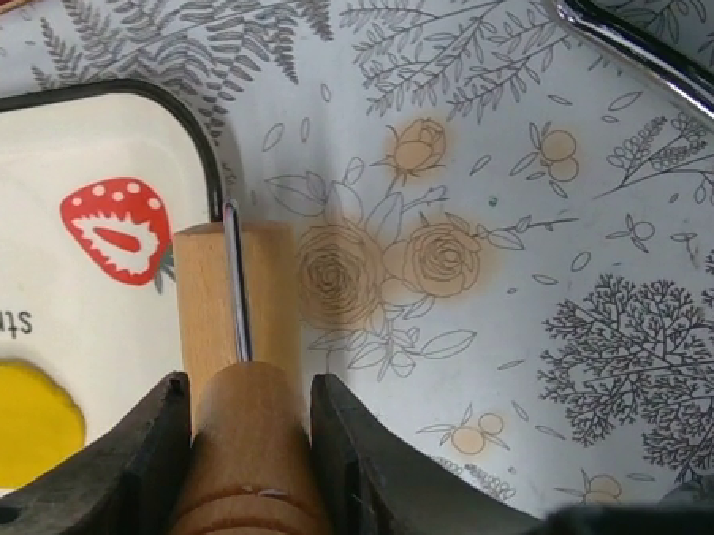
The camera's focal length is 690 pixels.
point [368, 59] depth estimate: 24.6 centimeters.
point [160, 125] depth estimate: 26.7 centimeters.
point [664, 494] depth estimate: 23.6 centimeters.
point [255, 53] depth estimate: 25.9 centimeters.
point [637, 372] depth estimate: 23.3 centimeters.
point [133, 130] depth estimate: 27.5 centimeters.
